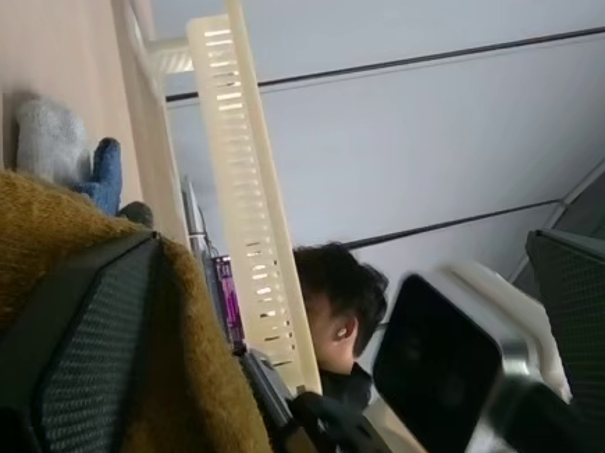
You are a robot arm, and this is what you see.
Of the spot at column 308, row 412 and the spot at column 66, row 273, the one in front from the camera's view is the spot at column 66, row 273.
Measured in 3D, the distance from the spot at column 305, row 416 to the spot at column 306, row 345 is 0.308 m.
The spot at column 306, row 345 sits 0.471 m from the camera.
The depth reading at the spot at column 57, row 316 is 0.065 m.
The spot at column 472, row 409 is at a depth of 0.140 m.
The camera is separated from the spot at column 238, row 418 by 0.097 m.
